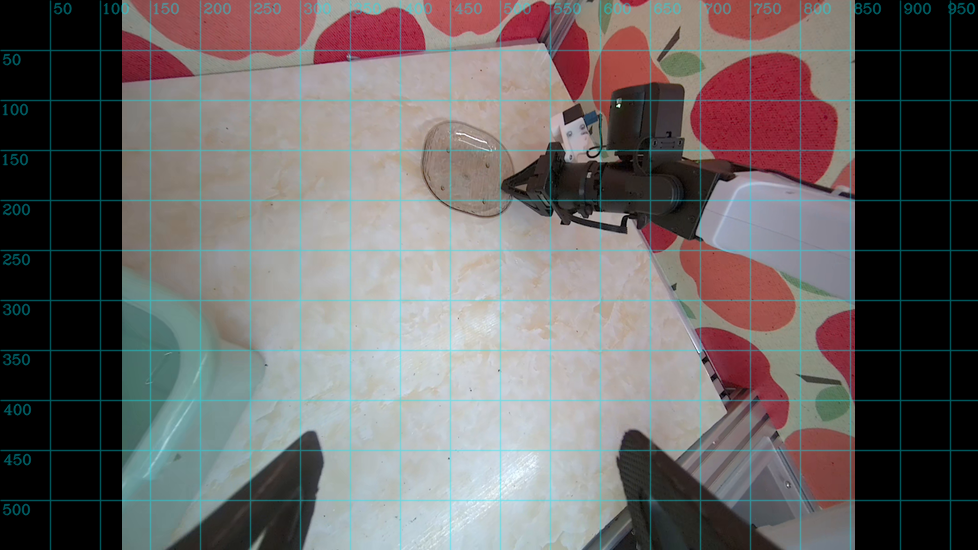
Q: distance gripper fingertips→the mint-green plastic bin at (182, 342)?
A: I estimate 174 millimeters.
